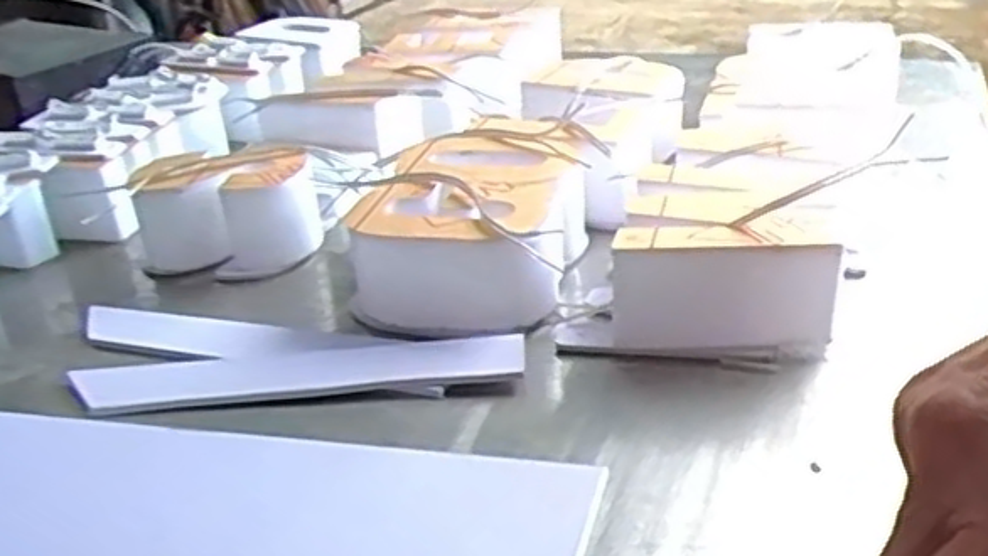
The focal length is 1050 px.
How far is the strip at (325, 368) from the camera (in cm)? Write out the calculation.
Endpoints: (75, 394), (526, 357)
True size: about 17.3 cm
Size in pixels = sqrt((526 - 75)^2 + (394 - 357)^2) = 453 px
Distance from the camera = focal length * true size / size in pixels = 1050 * 17.3 / 453 = 40.1 cm
